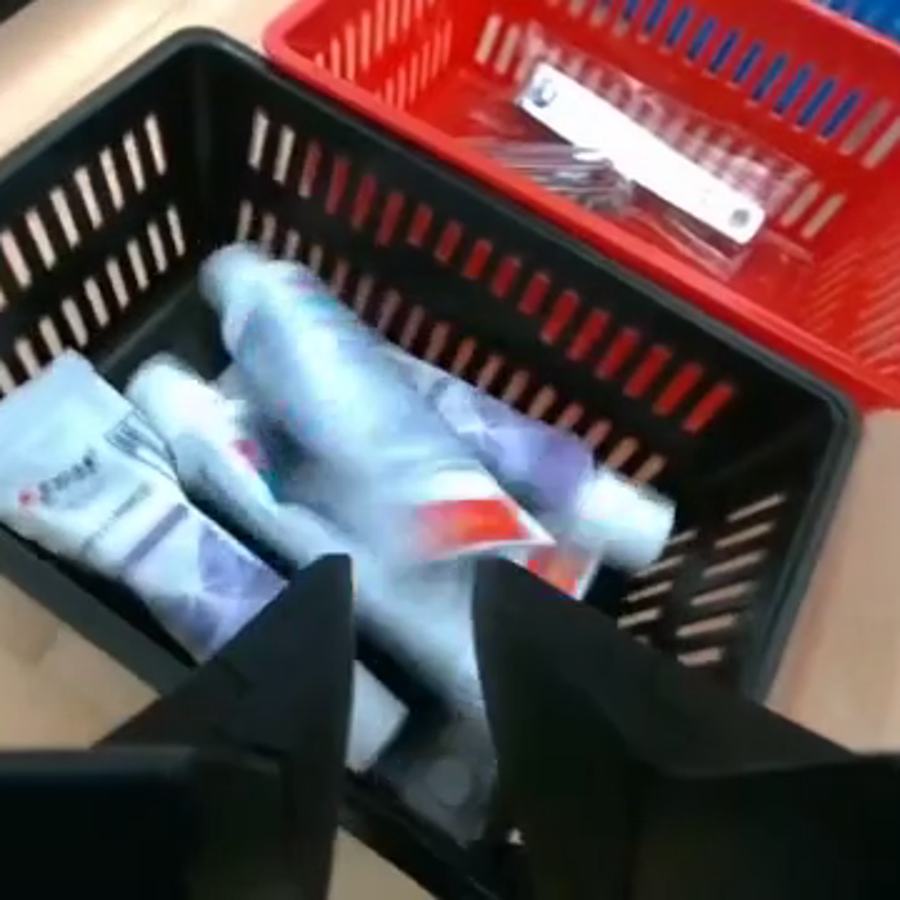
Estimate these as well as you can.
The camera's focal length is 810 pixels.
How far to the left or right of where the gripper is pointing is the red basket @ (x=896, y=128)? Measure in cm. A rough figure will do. Probably 13 cm to the right.
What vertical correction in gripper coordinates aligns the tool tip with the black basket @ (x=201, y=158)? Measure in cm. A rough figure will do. You'd move 6 cm up.
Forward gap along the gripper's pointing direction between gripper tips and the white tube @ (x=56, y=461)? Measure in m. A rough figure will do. 0.05 m along the approach axis.
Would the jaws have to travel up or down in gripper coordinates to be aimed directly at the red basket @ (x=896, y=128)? The gripper should go up.
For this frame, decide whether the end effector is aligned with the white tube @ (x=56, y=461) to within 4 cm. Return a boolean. false
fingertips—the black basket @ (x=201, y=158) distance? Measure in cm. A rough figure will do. That's about 12 cm.
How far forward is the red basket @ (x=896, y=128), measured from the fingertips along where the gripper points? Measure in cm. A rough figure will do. Approximately 13 cm.
